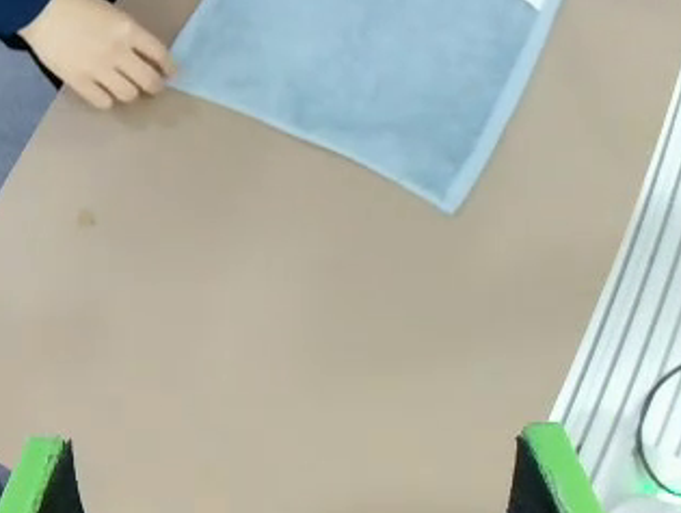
the spot at pixel (174, 198) distance from the towel seen at (364, 27): 27.0 cm
the spot at pixel (277, 163) camera range: 77.7 cm
point-to-point distance the spot at pixel (548, 282)–the spot at pixel (277, 163): 29.3 cm
lens-to-towel seen at (364, 27) distance: 81.0 cm
the spot at pixel (174, 198) depth from viewpoint: 76.8 cm
straight-line distance the spot at pixel (208, 178) to the spot at pixel (290, 405): 23.8 cm
